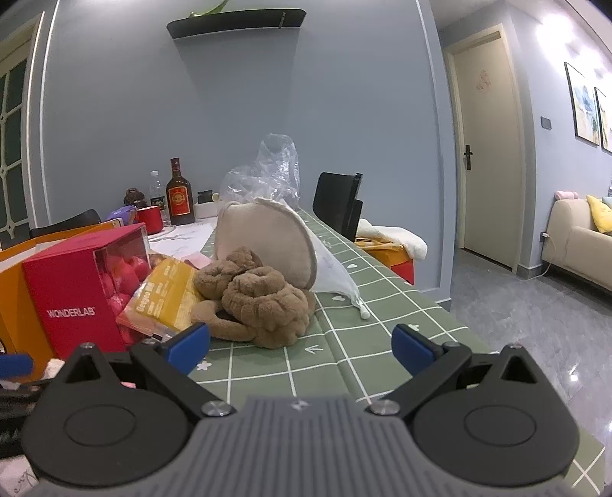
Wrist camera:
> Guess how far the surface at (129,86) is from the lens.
Around 0.92 m.
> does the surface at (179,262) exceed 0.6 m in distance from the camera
no
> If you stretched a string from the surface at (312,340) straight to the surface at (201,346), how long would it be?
It comes to 0.15 m.
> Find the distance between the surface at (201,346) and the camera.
The surface at (201,346) sits about 0.12 m away.
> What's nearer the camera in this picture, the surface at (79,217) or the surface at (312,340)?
Going with the surface at (312,340).
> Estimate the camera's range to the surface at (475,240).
2.42 m, roughly.
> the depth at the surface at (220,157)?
It's about 1.11 m away.
